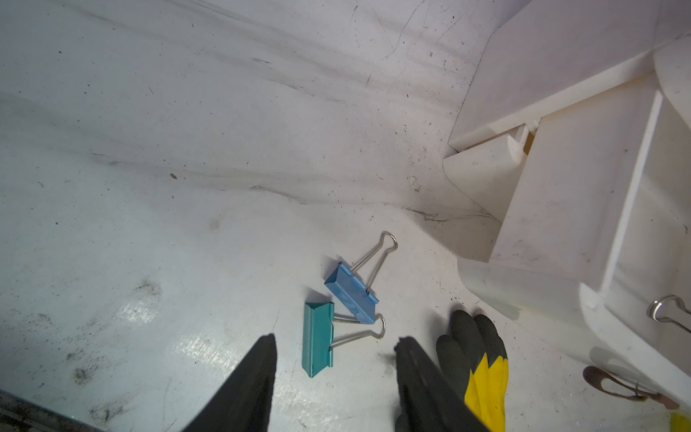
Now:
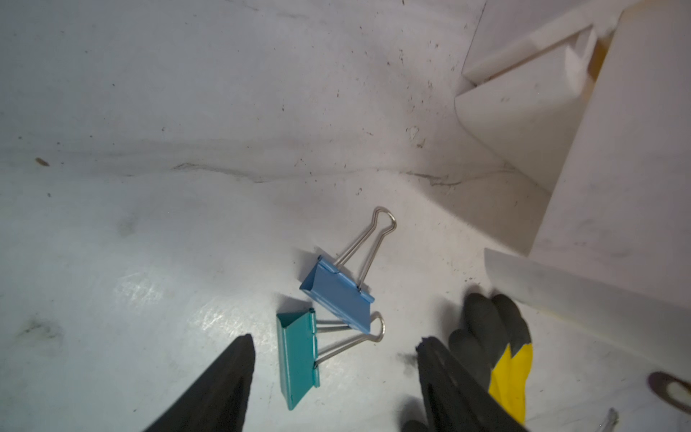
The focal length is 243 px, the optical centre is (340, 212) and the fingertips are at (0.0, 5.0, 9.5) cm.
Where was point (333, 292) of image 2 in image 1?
[349, 290]
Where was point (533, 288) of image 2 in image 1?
[485, 280]
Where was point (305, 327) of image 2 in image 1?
[326, 314]
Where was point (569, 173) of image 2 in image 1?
[511, 212]
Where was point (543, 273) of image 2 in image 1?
[489, 267]
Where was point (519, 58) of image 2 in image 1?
[484, 137]
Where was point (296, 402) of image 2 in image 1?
[314, 374]
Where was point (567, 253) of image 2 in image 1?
[508, 261]
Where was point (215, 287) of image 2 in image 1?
[264, 275]
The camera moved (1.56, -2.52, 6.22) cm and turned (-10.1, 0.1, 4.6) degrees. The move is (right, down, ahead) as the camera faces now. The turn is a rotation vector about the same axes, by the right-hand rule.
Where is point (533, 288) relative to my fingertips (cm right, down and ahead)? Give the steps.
Match in image 1: (485, 280)
Lens distortion: small
Without the rotation = (485, 280) rotated by (10.1, -0.1, -4.6) degrees = (483, 224)
Parallax in y = 224 - 288 = -64 px
Pixels from centre = 224 - 212 = 12 px
Depth = (focal length · move down - pixels from centre · move ahead) / parallax = (243 · (-2.52) - 12 · 6.22) / (-64) = (-612.36 - 74.64) / (-64) = -687 / (-64) = 10.7 cm
Right of the camera = (x - centre x) · depth / focal length = (533 - 340) · 10.7 / 243 = 8.5 cm
Down from the camera = (y - centre y) · depth / focal length = (288 - 212) · 10.7 / 243 = 3.3 cm
From the fingertips = (right, down, depth) - fingertips = (8.5, 3.3, 10.7) - (0.0, 5.0, 9.5) = (8.5, -1.7, 1.2) cm
Between the fingers? no
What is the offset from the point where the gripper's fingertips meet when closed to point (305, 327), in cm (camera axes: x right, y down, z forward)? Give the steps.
Match in image 1: (326, 314)
Lens distortion: small
Without the rotation = (326, 314) rotated by (10.1, -0.1, -4.6) degrees = (332, 267)
Parallax in y = 267 - 327 = -60 px
Pixels from centre = 267 - 212 = 55 px
Depth = (focal length · move down - pixels from centre · move ahead) / parallax = (243 · (-2.52) - 55 · 6.22) / (-60) = (-612.36 - 342.1) / (-60) = -954.46 / (-60) = 15.9 cm
Right of the camera ≈ -2.3 cm
Down from the camera ≈ 7.0 cm
From the fingertips = (right, down, depth) - fingertips = (-2.3, 7.0, 15.9) - (0.0, 5.0, 9.5) = (-2.3, 2.0, 6.4) cm
Between the fingers? no
